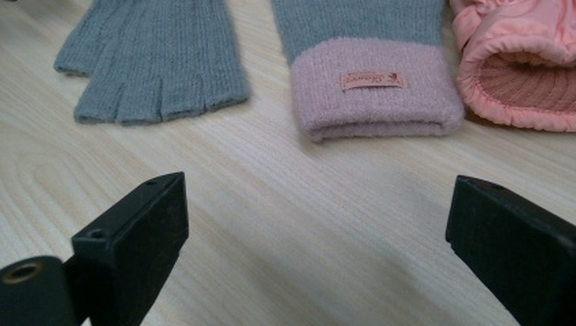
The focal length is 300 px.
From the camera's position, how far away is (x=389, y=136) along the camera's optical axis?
0.484 ft

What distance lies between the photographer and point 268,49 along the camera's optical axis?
0.600 ft

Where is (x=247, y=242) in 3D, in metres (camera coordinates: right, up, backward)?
(-0.017, -0.034, -0.127)

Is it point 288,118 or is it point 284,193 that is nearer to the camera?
point 284,193

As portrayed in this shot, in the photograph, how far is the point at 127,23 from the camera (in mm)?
189

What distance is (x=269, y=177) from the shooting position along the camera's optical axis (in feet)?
0.463

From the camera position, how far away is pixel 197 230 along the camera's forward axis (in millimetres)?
131

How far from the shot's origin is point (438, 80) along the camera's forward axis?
0.143 metres

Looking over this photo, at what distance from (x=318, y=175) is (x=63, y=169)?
0.130 m

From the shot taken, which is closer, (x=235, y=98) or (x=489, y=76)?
(x=489, y=76)

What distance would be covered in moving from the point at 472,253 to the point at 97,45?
0.735 ft

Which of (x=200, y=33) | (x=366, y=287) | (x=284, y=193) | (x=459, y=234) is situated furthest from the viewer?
(x=200, y=33)

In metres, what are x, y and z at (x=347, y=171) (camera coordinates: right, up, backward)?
(0.029, -0.004, -0.140)

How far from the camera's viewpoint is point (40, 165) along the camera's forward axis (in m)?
0.152

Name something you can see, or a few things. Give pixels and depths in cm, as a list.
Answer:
- salmon ski glove [522, 61]: 12.3 cm

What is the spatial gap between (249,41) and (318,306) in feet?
0.514

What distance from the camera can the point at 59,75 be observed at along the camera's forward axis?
0.184 m

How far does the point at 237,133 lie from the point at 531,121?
0.464 feet
